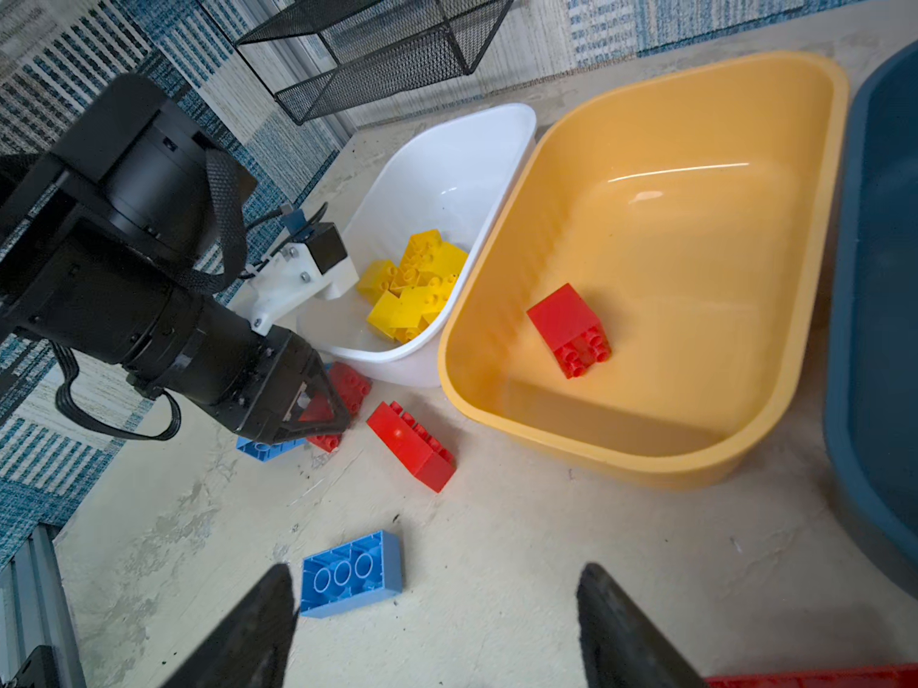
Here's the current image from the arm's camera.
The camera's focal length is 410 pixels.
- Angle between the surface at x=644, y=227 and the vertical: 88 deg
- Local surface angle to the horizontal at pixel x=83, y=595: 0 deg
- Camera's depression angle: 45 deg
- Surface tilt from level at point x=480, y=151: 80 deg
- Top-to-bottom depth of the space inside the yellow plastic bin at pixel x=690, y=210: 6.5cm
